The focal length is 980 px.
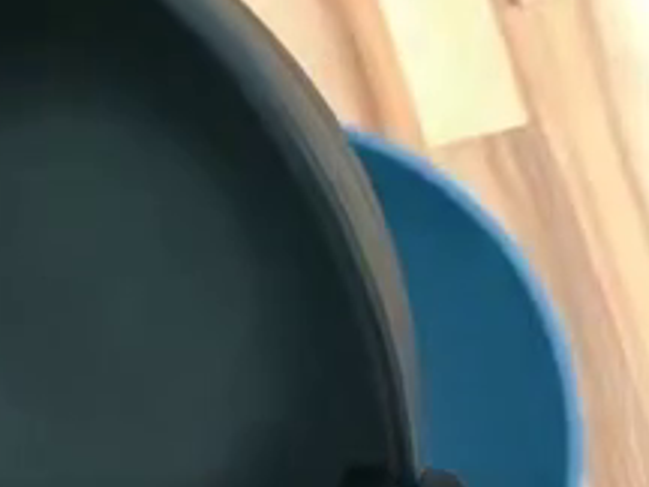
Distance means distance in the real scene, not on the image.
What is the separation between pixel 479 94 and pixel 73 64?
25.5cm

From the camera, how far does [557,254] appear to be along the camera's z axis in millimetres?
361

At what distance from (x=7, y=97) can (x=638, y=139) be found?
10.95 inches

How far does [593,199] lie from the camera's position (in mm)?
368

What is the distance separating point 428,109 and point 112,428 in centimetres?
24.8

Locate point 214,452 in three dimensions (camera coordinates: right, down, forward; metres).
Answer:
(-0.018, 0.034, 0.155)

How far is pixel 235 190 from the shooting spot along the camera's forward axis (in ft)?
0.490

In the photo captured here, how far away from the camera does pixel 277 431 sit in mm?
149

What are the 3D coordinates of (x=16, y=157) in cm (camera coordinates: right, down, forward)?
(-5.0, -1.3, 15.9)

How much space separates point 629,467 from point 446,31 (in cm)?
18.2

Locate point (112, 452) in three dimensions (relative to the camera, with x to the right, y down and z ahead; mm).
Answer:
(-36, 35, 161)

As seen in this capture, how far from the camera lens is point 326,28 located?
1.300ft

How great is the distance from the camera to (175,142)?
15.2 centimetres

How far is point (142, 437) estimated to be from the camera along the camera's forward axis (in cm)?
16.0

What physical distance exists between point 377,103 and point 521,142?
57 mm

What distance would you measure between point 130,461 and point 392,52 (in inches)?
10.36

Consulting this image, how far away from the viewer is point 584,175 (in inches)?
14.64

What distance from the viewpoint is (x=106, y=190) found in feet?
0.517
